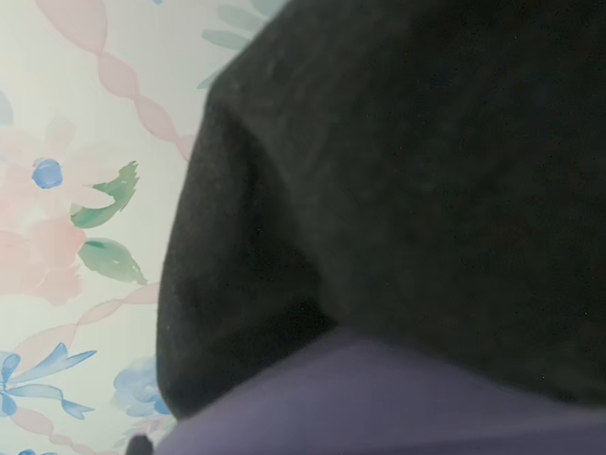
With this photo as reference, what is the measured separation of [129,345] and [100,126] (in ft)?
0.975

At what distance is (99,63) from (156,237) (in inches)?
7.23

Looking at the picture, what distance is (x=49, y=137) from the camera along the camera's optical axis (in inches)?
13.21

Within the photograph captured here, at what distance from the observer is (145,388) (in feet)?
2.016

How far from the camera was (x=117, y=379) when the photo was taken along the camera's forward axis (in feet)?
1.909

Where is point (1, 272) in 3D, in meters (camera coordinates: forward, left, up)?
(0.403, 0.300, -0.045)

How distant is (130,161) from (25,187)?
0.096m

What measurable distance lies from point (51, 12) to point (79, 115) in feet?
0.260

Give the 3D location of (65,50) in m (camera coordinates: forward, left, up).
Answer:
(0.300, 0.172, 0.122)

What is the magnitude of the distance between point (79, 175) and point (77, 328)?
20.9 cm

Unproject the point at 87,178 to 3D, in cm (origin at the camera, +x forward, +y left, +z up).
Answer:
(37.5, 19.0, 4.0)

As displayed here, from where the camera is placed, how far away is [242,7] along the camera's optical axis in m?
0.337

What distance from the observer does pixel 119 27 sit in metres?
0.307

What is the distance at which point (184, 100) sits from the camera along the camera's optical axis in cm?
36.6

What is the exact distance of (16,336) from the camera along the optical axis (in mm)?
466

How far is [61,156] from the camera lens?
0.351 m

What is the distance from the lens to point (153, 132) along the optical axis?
37.3cm
